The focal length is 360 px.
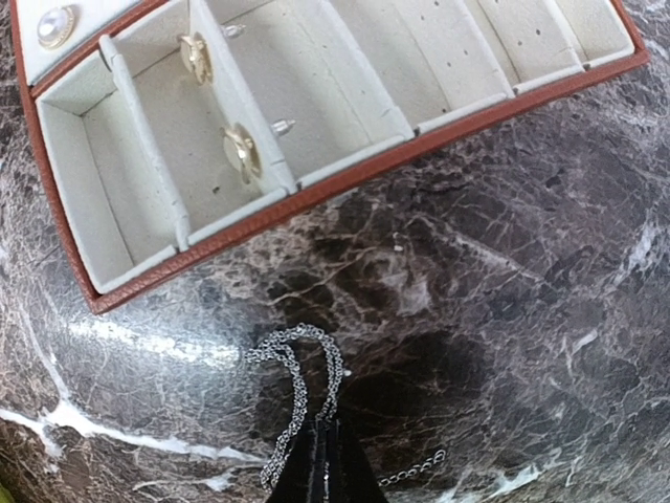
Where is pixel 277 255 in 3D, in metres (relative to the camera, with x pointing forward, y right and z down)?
(0.090, -0.012, 0.001)

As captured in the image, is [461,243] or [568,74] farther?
[461,243]

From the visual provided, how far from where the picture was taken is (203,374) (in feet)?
0.31

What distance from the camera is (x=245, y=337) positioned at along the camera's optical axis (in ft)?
0.30

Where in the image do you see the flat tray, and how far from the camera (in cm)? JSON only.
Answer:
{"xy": [347, 173], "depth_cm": 6.5}

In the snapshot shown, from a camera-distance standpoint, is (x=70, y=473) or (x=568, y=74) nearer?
(x=568, y=74)

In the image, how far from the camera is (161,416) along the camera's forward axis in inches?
3.78

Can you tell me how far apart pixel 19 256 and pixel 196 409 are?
0.08 m

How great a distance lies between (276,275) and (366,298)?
2.4 centimetres

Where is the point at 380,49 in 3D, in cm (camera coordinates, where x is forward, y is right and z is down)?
(8.1, 1.4, -5.2)

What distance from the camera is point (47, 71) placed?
0.06 metres

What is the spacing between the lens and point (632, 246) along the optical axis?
3.44 inches

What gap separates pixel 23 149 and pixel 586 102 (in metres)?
0.18

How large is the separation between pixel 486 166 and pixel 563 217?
0.095 feet

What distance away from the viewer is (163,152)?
0.08m

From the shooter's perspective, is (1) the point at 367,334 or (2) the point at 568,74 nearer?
(2) the point at 568,74

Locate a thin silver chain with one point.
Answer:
(300, 396)

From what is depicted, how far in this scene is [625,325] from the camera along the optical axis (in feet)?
0.30

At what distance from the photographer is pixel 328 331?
3.61 inches
